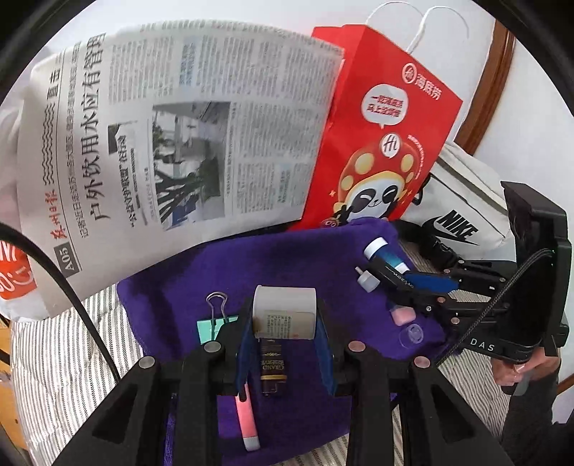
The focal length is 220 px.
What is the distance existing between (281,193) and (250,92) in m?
0.105

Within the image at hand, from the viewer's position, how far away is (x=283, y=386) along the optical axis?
0.166 meters

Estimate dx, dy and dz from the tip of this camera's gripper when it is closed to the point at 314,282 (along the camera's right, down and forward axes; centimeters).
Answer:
(3.8, 0.5, 12.4)

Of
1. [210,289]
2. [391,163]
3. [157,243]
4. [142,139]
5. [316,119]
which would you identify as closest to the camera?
[142,139]

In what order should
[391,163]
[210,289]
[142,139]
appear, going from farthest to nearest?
[391,163]
[210,289]
[142,139]

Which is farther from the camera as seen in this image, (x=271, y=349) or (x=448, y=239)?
(x=448, y=239)

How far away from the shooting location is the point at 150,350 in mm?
138

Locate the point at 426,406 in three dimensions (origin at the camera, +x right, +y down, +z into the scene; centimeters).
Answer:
(4.3, 4.7, 4.2)

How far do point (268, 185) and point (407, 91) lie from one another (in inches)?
7.69

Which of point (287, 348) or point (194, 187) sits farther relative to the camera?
point (287, 348)

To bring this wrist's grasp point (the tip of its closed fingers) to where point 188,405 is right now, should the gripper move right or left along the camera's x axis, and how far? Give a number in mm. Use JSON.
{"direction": "left", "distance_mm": 27}

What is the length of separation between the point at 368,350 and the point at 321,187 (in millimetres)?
201

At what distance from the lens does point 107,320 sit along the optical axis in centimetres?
16.9

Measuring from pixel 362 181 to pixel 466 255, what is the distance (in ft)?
1.048

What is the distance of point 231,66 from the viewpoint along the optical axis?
0.118 meters

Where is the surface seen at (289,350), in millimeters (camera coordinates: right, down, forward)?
(6, 97, 196)

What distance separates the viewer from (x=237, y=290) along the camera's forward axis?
0.225 m

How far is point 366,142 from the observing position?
0.213m

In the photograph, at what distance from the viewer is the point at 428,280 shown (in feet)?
0.577

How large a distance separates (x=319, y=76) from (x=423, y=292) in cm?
20.6

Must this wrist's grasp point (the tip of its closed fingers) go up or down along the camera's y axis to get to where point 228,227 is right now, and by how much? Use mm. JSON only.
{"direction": "up", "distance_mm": 55}

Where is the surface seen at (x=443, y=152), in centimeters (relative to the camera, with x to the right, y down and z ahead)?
(26.7, -15.9, 26.6)

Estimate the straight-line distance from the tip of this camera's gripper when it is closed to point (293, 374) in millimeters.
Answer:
96

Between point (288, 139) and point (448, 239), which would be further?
point (448, 239)

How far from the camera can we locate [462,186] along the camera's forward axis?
0.287 metres

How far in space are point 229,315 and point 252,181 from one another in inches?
5.11

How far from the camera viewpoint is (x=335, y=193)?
0.833 ft
